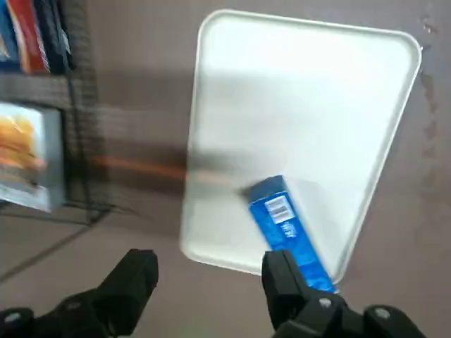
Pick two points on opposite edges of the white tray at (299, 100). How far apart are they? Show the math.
Real span ≈ 27.1 cm
Edge pixels: (189, 135), (384, 159)
Apparent span = √((384 - 189)² + (159 - 135)²) = 196 px
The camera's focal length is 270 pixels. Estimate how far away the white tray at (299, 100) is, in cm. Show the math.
Depth = focal length · real span / apparent span = 270 · 27.1 / 196 = 37.3 cm
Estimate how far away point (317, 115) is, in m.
0.360
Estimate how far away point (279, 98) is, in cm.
36.0
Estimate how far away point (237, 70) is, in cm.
35.6
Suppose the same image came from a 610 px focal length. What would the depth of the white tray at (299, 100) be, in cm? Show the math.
Depth = focal length · real span / apparent span = 610 · 27.1 / 196 = 84.3 cm
